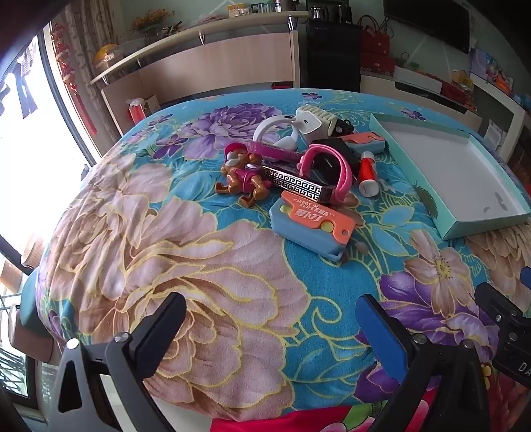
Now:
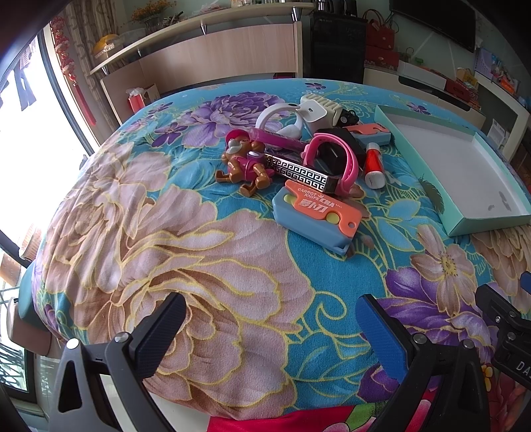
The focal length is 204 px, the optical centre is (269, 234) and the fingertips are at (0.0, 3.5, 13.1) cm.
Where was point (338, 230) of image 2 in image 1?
[331, 238]
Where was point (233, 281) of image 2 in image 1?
[232, 288]
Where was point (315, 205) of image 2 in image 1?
[310, 215]
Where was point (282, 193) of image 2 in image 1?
[279, 203]
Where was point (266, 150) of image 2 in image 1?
[264, 162]
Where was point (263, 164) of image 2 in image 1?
[261, 176]
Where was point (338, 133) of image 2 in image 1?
[332, 144]
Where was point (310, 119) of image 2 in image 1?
[305, 130]
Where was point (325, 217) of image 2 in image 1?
[319, 225]
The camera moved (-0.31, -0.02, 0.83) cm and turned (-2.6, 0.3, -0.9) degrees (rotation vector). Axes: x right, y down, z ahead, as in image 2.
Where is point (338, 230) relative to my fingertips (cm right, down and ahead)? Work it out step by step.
Match in image 1: (331, 238)
Lens distortion: small
Corrected for the turn = (331, 238) rotated by (2.6, -0.3, 0.9) degrees = (330, 230)
Disparity in x = 330 - 338 = -8 px, too small to triangulate
Depth ≈ 14.0 cm
Right of the camera ≈ 4.9 cm
Down from the camera ≈ -0.3 cm
From the fingertips = (right, down, depth) - fingertips = (4.9, -0.3, 14.0) - (0.0, 3.5, 13.1) = (4.9, -3.8, 0.9) cm
Between the fingers? no
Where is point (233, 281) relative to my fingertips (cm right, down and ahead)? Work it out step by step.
Match in image 1: (232, 288)
Lens distortion: small
Corrected for the turn = (232, 288) rotated by (2.6, -0.3, 0.9) degrees = (231, 278)
Disparity in y = 278 - 281 = -3 px, too small to triangulate
Depth ≈ 14.5 cm
Right of the camera ≈ -2.6 cm
Down from the camera ≈ 3.5 cm
From the fingertips = (right, down, depth) - fingertips = (-2.6, 3.5, 14.5) - (0.0, 3.5, 13.1) = (-2.6, 0.0, 1.4) cm
Between the fingers? maybe
